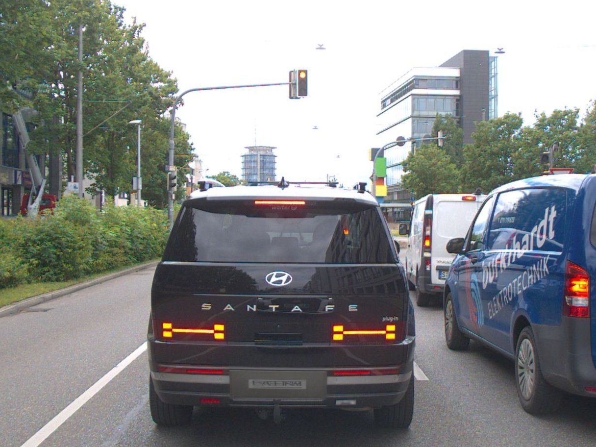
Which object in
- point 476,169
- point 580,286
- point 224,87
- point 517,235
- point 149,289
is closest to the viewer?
point 580,286

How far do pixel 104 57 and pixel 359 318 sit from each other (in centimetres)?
4170

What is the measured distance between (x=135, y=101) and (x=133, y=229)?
24662 millimetres

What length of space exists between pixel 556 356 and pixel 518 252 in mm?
1182

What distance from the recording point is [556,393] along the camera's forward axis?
240 inches

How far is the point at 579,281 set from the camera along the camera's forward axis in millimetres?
5524

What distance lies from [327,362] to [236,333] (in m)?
0.58

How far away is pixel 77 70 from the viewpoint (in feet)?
132

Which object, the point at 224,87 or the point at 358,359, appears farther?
the point at 224,87

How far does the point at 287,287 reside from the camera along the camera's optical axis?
5.09m

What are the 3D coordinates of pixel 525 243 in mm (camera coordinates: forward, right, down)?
(6859, 1975, 169)

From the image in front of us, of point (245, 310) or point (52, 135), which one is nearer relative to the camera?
point (245, 310)

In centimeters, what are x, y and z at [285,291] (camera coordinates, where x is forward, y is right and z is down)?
(486, -8, 40)

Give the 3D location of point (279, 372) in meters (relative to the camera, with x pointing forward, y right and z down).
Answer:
(4.90, -0.11, 0.88)

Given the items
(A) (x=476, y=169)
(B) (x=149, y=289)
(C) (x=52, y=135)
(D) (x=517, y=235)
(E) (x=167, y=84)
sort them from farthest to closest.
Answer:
(A) (x=476, y=169) → (E) (x=167, y=84) → (C) (x=52, y=135) → (B) (x=149, y=289) → (D) (x=517, y=235)

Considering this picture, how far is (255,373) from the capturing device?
4.90 m

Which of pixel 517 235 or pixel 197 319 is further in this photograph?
pixel 517 235

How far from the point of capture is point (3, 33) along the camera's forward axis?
26.0 m

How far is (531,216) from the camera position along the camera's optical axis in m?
6.78

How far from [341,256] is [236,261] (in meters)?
0.65

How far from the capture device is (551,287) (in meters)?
5.92

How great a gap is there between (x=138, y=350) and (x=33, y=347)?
1561 millimetres

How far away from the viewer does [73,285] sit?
1753 centimetres
